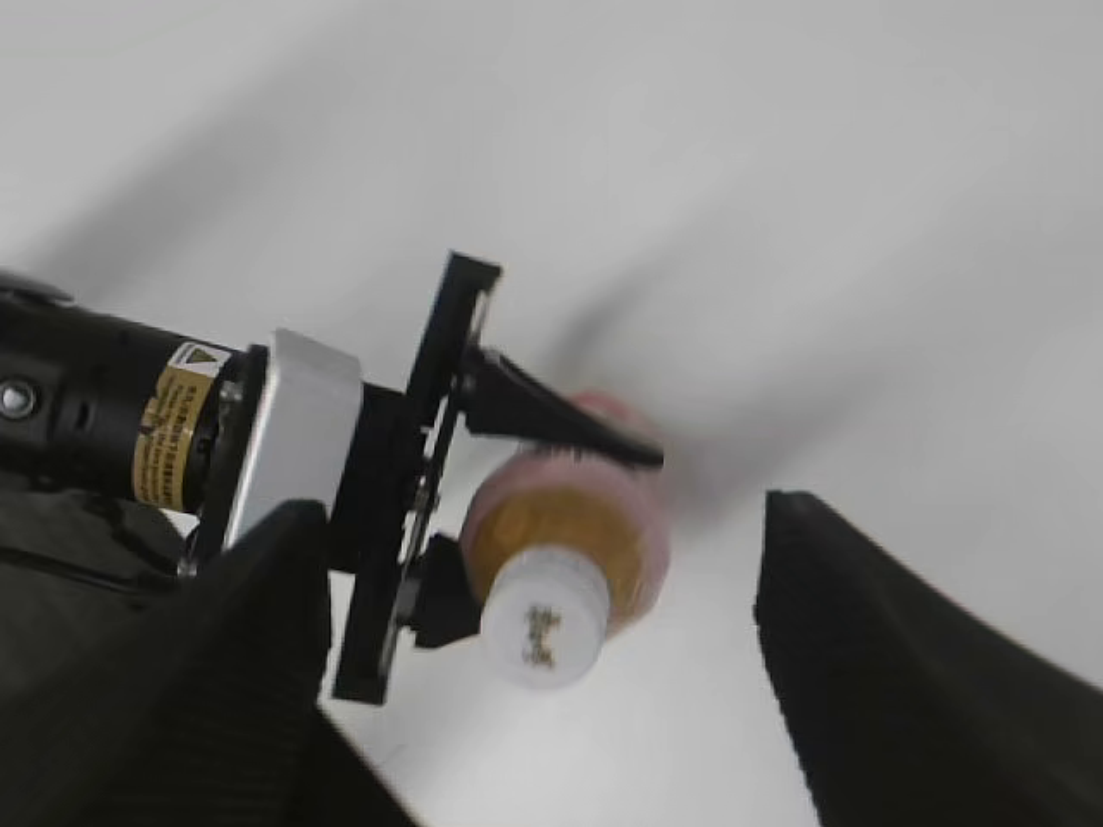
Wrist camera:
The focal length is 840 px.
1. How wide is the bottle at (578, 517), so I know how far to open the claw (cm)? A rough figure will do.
7 cm, roughly.
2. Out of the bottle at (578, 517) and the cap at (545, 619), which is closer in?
I'd say the cap.
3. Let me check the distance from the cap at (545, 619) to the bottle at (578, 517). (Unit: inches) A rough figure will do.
~2 in
